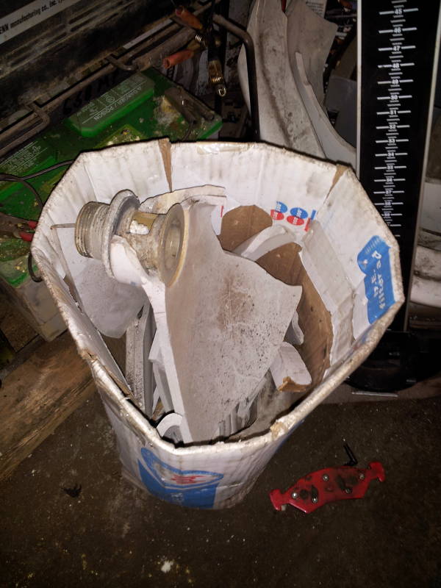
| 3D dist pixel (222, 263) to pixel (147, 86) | 31 cm. |
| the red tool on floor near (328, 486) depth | 83 cm. |
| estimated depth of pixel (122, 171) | 60 cm. |
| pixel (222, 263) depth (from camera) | 65 cm. |
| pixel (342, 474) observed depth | 84 cm. |
